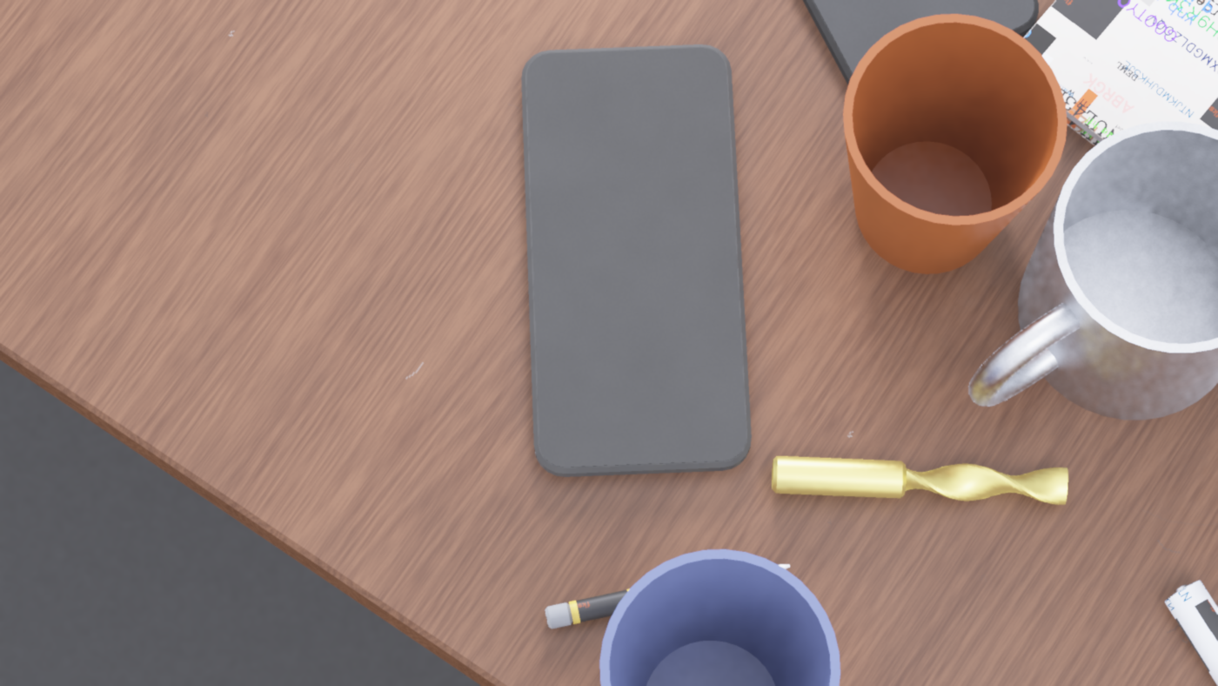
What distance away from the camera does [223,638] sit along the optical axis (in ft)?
6.024

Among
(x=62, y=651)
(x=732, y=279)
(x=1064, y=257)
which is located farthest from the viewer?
(x=62, y=651)

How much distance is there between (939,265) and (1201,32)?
0.436ft

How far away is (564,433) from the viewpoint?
1.045 meters

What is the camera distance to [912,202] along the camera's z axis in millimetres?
1072

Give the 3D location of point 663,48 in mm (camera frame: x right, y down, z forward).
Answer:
(20, -106, 1083)

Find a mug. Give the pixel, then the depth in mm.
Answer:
(1129, 275), 1064 mm

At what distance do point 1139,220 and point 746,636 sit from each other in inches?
8.24

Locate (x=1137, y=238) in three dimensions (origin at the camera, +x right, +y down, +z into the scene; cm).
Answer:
(18.8, -3.7, 106.8)

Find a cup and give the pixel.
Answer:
(948, 137)

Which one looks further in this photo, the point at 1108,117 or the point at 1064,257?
the point at 1108,117

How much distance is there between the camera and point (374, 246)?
1.072 m

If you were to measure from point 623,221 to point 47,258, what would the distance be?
206 mm

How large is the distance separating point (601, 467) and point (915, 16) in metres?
0.202

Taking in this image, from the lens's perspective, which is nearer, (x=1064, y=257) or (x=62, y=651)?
(x=1064, y=257)

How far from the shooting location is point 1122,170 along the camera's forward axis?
1.025 m

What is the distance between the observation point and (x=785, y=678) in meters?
1.009

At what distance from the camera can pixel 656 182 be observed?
1069mm

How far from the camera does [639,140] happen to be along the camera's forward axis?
42.27 inches
